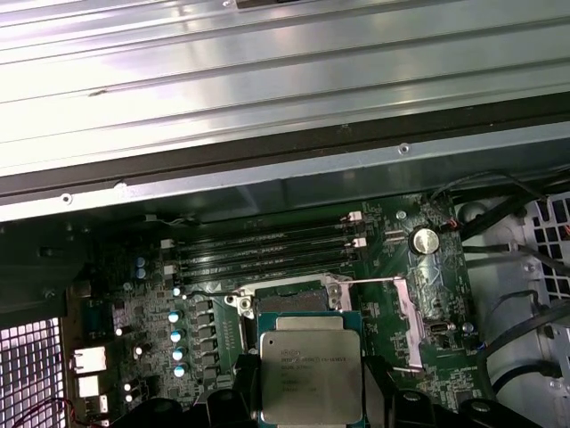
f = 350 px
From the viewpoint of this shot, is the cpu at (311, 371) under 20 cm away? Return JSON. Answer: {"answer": true}
